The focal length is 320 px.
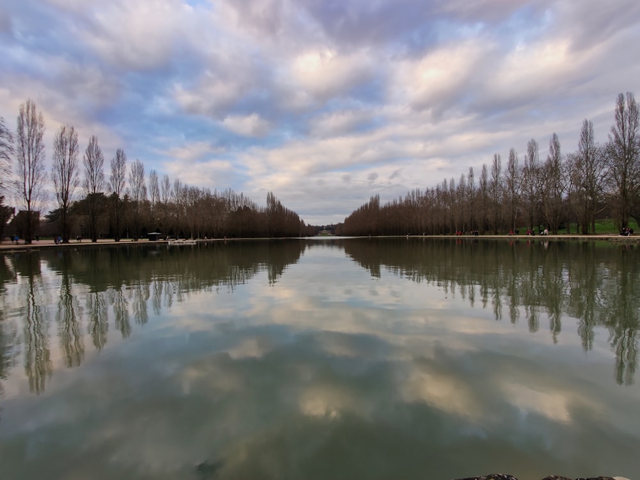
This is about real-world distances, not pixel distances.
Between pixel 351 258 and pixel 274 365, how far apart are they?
1640 centimetres

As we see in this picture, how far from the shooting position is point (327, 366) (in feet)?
13.6

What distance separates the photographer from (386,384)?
3.64 meters

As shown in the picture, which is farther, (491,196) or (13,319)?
(491,196)

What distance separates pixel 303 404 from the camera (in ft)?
10.7

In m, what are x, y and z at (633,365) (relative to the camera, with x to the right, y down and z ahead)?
(4.05, 1.61, 4.11)

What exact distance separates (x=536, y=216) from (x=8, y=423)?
56.9 meters

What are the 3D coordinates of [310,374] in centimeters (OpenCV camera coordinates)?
(-12, 165, 390)

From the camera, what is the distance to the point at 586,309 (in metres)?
6.60

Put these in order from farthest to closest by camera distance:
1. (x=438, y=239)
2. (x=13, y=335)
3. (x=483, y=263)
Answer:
1. (x=438, y=239)
2. (x=483, y=263)
3. (x=13, y=335)

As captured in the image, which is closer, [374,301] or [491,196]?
[374,301]

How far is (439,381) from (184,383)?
9.86 ft

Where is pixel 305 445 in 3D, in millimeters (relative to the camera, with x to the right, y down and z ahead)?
(-120, 1707, 2648)

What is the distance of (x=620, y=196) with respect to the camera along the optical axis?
3303cm

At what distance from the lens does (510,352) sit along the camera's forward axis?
4531mm

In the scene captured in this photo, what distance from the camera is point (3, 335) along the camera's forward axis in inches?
216

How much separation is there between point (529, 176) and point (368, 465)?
2169 inches

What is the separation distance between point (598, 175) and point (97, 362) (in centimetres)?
5063

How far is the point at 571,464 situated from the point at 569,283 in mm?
8801

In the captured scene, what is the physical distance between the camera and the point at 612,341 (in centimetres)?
487

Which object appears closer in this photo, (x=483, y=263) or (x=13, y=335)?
(x=13, y=335)

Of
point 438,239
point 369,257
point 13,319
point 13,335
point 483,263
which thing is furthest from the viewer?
point 438,239

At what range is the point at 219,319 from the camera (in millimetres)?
6375
